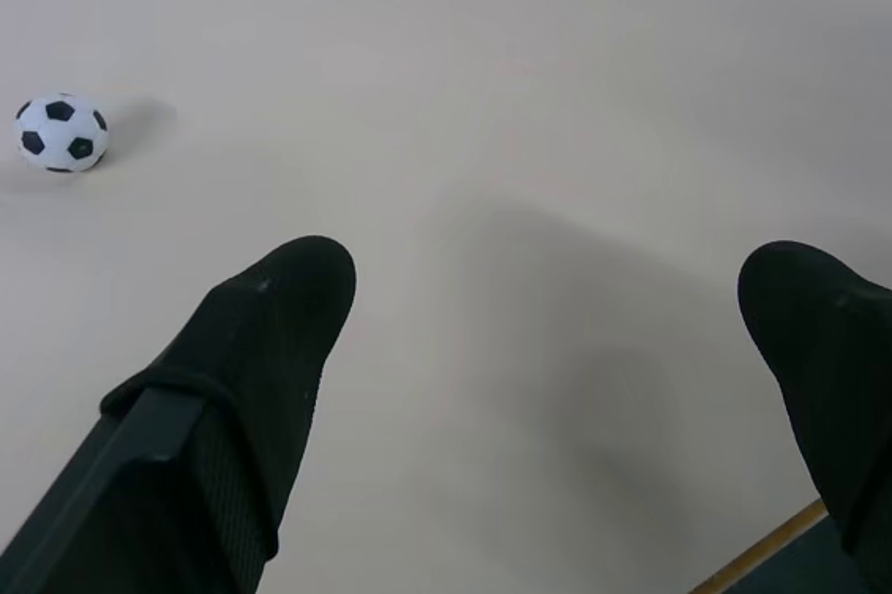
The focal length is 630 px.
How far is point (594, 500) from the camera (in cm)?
10.9
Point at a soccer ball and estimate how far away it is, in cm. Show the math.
Location: (60, 133)
Edge pixels: (61, 93), (61, 171)
Apparent size = 171 - 93 = 78 px
True size ≈ 2.4 cm
Depth = focal length · true size / apparent size = 630 · 2.4 / 78 = 19.4 cm
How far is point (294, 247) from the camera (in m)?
0.094
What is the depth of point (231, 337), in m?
0.067
